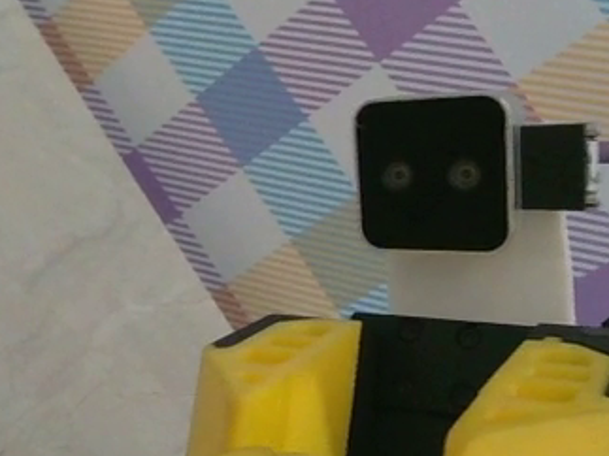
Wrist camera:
What's nearer the camera in this picture, the surface at x=204, y=368 or the surface at x=249, y=14?
surface at x=204, y=368
Please verify whether the lens is less than 1300 millimetres from the surface at x=78, y=200. (Y/N)
Y.
Is the surface at x=17, y=127 in front of the surface at x=485, y=251, as seen from the camera? (Y/N)
N.
How far does the surface at x=263, y=27 lie from the point of view of this shot? Report lengths in mm.
723
how far away is the surface at x=570, y=157 from the camera in this shot
Report lengths in mm.
184
dist the surface at x=263, y=27 to the surface at x=17, y=127? Report lengths in mm.
254
If I drew a straight line from the surface at x=570, y=157 to the surface at x=249, y=14, how long would it be? Report lengths in mm.
587
